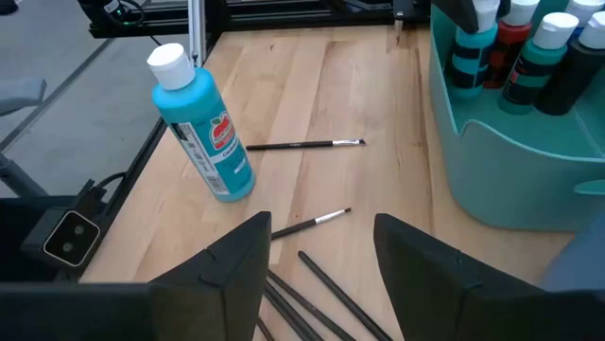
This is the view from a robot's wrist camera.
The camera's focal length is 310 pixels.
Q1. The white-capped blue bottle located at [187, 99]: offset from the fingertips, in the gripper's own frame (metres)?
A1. Go 0.094 metres left, 0.027 metres up and 0.133 metres forward.

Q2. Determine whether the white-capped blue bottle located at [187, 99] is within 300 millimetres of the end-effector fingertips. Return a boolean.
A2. true

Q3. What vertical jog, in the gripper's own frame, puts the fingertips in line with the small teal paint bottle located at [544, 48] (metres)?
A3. For the arm to point straight at the small teal paint bottle located at [544, 48], its up/down shift in the tool frame is 0.064 metres up.

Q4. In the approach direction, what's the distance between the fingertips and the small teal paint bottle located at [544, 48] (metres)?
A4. Around 0.213 metres forward.

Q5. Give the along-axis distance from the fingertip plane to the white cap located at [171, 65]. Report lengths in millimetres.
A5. Estimated 128 millimetres.

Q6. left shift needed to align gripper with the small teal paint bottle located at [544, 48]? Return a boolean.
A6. false

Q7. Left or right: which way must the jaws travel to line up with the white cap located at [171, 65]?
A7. Left, I think.

